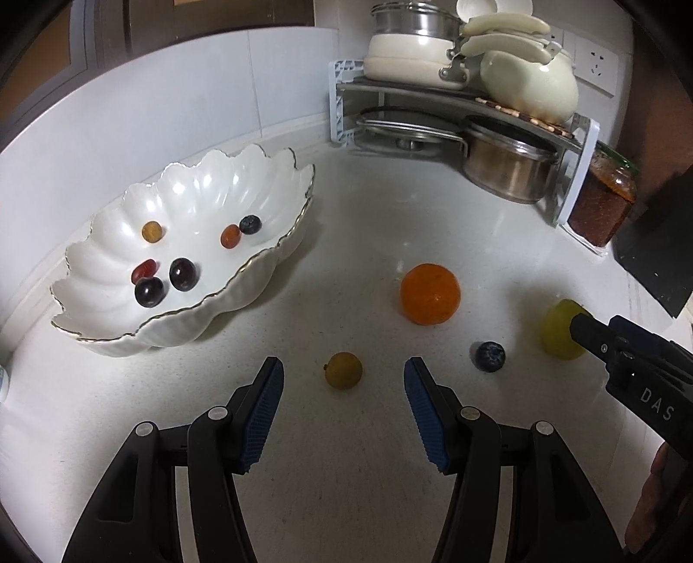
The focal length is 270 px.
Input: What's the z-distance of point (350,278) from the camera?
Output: Estimated at 8.7 in.
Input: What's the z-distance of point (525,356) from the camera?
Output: Estimated at 6.5 in.
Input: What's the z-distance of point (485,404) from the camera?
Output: Estimated at 5.7 in.
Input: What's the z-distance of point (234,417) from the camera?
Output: Estimated at 2.8 in.
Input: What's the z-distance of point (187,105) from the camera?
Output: Estimated at 10.0 in.
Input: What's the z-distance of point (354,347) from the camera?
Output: Estimated at 7.0 in.
